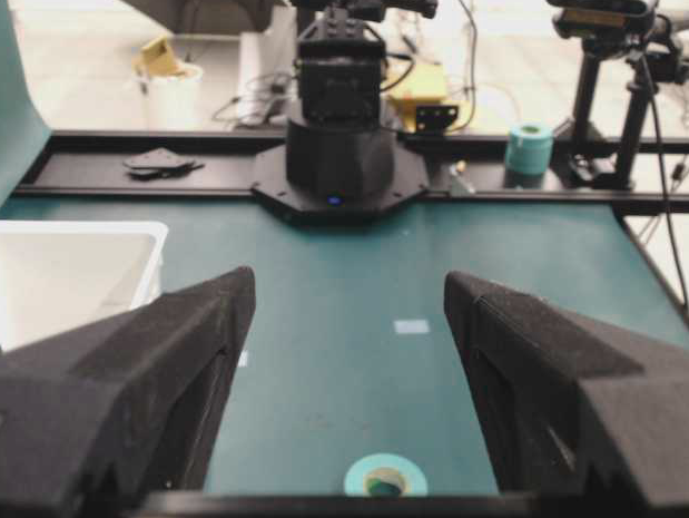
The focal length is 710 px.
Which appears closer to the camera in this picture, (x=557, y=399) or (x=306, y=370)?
(x=557, y=399)

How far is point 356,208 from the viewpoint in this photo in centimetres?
78.4

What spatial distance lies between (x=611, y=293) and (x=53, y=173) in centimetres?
68.6

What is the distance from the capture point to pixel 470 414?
21.44 inches

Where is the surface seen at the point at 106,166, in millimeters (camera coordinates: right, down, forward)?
(-314, -122, 928)

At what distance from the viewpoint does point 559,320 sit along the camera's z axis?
4.73 inches

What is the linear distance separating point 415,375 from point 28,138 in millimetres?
625

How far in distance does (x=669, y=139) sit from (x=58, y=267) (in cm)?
79.7

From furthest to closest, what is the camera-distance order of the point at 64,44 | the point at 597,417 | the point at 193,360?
the point at 64,44
the point at 193,360
the point at 597,417

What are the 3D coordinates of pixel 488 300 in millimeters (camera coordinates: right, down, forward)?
(27, 8, 135)

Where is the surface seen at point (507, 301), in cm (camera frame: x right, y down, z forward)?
(3.0, 0.8, 13.3)

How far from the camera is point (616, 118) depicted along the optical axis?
115.3 cm

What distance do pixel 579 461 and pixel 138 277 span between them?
0.488m

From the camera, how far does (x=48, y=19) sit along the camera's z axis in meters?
3.349

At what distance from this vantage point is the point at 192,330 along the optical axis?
0.408ft

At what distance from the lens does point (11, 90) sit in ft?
2.839

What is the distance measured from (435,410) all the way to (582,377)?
467 millimetres

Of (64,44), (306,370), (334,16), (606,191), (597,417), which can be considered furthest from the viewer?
(64,44)

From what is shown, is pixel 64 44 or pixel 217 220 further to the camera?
pixel 64 44

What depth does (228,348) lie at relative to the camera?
145mm

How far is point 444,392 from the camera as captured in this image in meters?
0.565

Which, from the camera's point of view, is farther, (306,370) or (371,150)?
(371,150)

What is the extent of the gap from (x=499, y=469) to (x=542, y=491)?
0.010 meters
